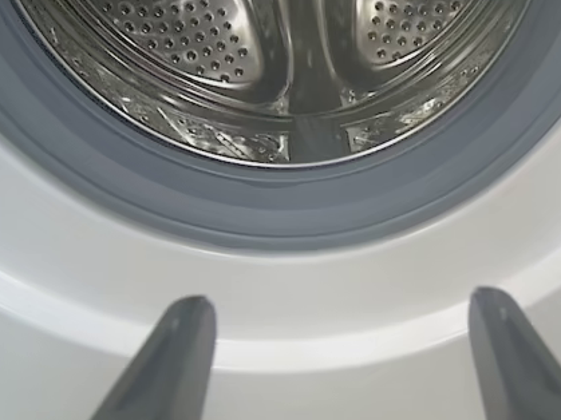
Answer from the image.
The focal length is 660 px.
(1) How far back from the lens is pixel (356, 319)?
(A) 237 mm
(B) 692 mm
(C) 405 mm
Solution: (C) 405 mm
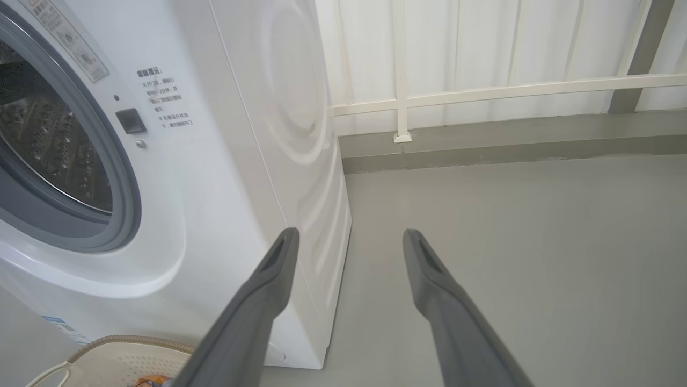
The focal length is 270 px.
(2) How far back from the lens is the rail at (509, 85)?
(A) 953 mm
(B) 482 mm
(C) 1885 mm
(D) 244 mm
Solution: (A) 953 mm
